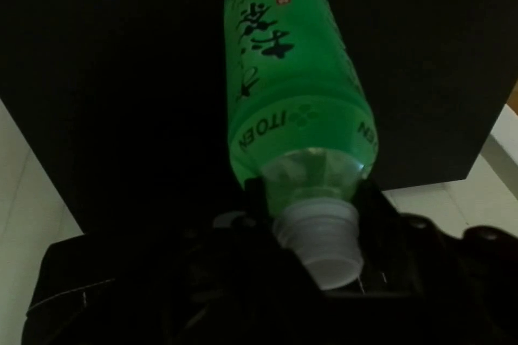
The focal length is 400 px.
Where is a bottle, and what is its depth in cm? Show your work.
Pixel: (300, 120)
Edges: (229, 129), (374, 124)
Size in the image = √((374 - 229)² + (129 - 124)²) = 145 px
Real size ≈ 6.2 cm
Depth = focal length × real size / size in the image = 400 × 6.2 / 145 = 17.1 cm
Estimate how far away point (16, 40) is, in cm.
34.0
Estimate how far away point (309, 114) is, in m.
0.16
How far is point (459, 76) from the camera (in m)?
0.42
